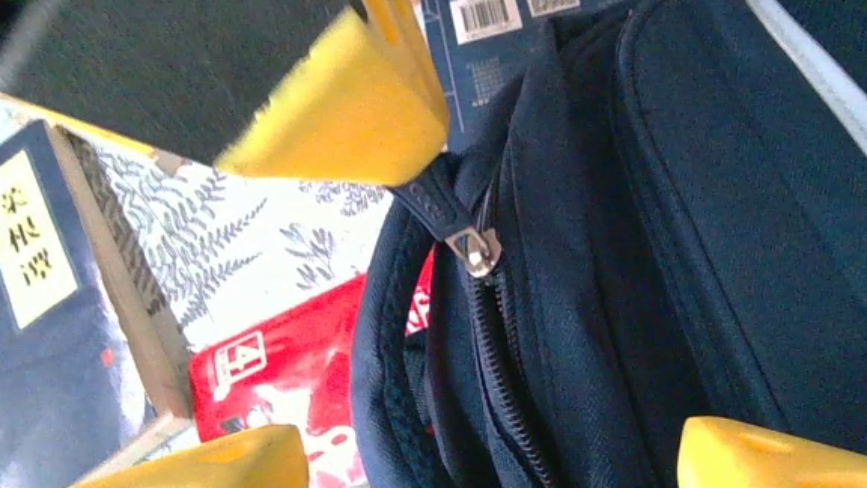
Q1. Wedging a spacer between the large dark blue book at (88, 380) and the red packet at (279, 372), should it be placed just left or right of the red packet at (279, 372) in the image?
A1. Left.

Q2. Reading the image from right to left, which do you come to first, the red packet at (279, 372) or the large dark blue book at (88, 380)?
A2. The red packet.

